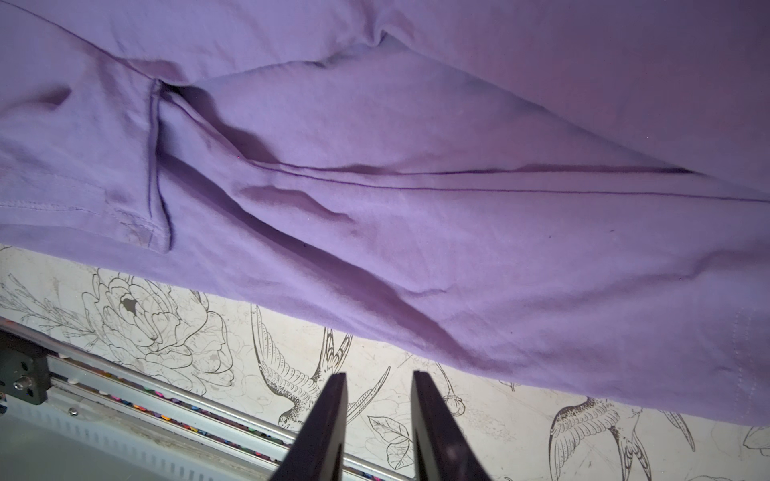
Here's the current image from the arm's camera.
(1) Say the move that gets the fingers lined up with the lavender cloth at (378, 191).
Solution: 0.2 cm left and 3.7 cm up.
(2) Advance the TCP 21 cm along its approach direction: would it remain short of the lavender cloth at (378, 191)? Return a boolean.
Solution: False
